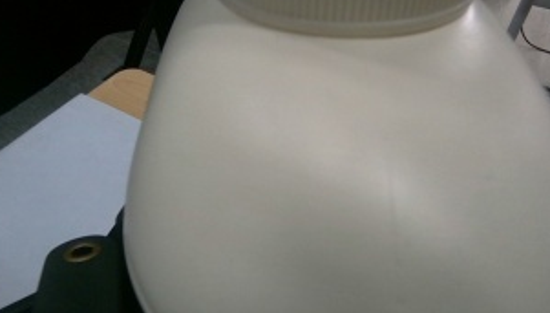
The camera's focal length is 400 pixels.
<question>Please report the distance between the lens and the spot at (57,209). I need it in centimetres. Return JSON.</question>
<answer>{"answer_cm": 34.7}</answer>
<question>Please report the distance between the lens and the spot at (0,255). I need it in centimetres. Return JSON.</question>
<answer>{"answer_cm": 31.9}</answer>
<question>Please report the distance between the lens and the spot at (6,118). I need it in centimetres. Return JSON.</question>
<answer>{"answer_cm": 137.9}</answer>
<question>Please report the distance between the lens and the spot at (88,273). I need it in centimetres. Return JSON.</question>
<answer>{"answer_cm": 7.4}</answer>
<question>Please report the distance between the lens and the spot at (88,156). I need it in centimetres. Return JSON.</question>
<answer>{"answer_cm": 38.9}</answer>
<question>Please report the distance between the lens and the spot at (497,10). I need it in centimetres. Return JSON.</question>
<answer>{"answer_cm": 180.6}</answer>
